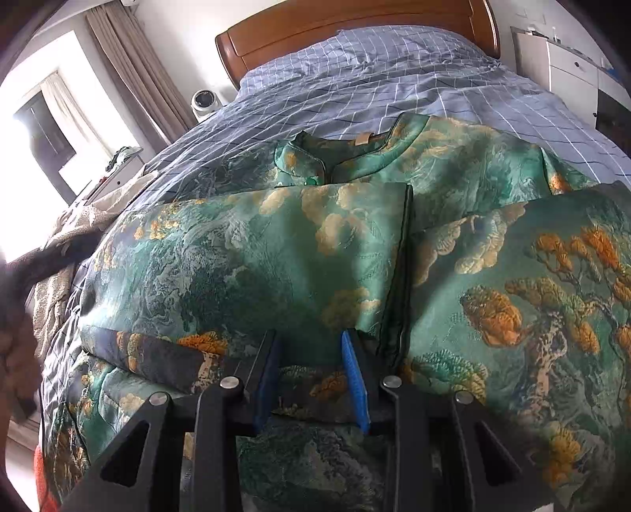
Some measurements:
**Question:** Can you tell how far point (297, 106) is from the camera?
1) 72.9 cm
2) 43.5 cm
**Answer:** 2

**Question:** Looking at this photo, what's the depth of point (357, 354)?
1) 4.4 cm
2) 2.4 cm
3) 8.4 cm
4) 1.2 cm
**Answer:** 3

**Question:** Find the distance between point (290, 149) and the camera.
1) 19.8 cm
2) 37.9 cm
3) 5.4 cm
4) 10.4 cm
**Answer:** 1

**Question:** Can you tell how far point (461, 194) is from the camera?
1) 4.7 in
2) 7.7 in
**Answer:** 1

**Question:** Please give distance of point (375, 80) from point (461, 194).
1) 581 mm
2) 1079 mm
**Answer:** 1

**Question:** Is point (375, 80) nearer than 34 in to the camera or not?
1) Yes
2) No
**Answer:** 1

